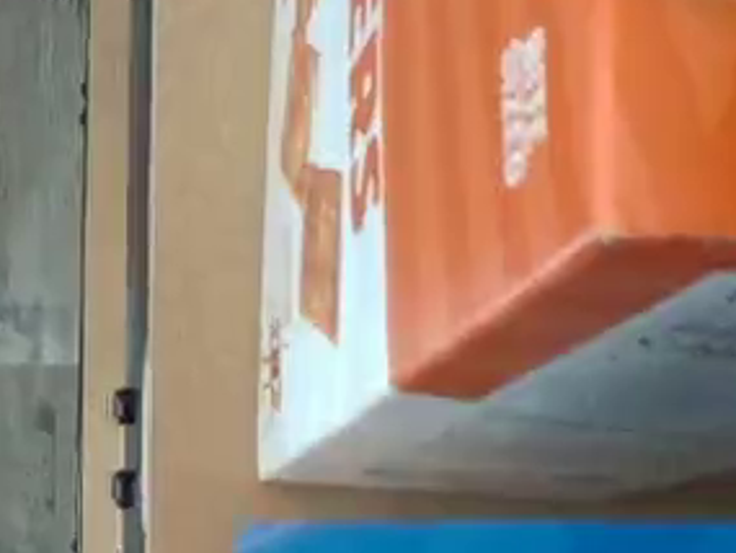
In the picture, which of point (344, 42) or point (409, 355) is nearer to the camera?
point (409, 355)

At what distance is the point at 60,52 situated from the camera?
3.531ft

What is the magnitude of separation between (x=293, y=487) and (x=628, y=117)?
207 millimetres

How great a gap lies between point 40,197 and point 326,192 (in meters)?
0.833

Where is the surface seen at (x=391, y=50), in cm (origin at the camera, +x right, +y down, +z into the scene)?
(0.3, -2.9, 20.2)

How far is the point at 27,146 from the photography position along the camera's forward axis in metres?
1.057

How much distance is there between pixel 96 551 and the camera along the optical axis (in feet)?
3.087

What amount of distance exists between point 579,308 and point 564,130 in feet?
0.064

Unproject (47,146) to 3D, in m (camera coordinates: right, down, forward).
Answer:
(-0.219, -0.090, 1.060)

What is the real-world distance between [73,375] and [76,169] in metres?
0.143

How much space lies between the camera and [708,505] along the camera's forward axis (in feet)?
1.034

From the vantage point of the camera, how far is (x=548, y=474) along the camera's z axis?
0.911ft

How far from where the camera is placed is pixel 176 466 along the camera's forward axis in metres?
0.319

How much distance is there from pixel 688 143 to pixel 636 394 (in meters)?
0.069

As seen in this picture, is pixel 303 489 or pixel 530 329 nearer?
pixel 530 329

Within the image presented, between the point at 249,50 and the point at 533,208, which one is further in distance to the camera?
the point at 249,50

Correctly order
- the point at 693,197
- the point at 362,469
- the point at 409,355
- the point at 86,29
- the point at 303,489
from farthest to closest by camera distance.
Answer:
the point at 86,29, the point at 303,489, the point at 362,469, the point at 409,355, the point at 693,197

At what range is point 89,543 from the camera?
94.8 centimetres

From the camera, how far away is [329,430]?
243 mm

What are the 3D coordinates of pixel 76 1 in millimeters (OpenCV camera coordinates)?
(-203, -191, 1086)

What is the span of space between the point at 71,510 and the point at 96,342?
120 millimetres

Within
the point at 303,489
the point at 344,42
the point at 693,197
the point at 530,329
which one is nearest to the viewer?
the point at 693,197

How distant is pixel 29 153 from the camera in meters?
1.056
